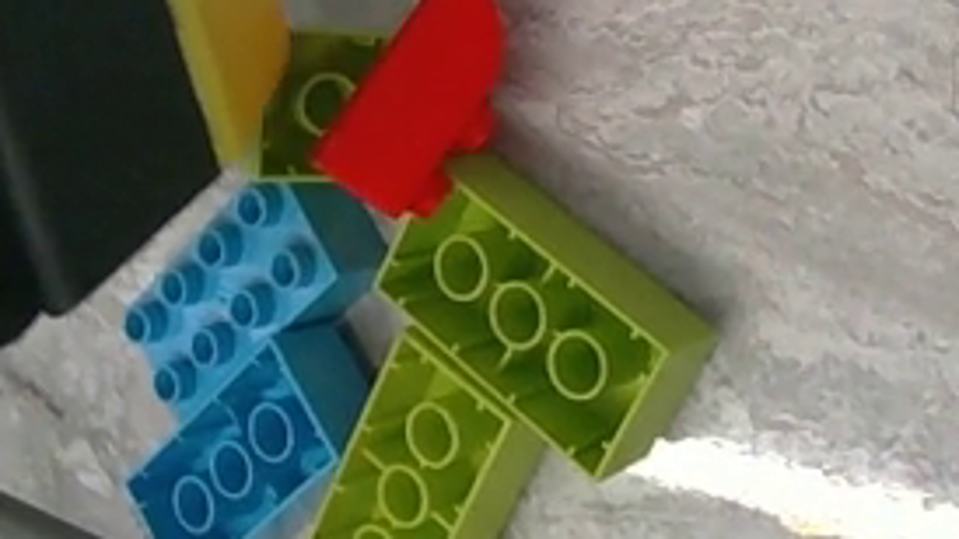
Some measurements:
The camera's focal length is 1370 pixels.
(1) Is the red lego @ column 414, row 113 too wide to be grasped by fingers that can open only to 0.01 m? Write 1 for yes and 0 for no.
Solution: 1
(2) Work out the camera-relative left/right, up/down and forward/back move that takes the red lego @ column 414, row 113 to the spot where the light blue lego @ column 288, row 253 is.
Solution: left 0.035 m, down 0.030 m and forward 0.039 m
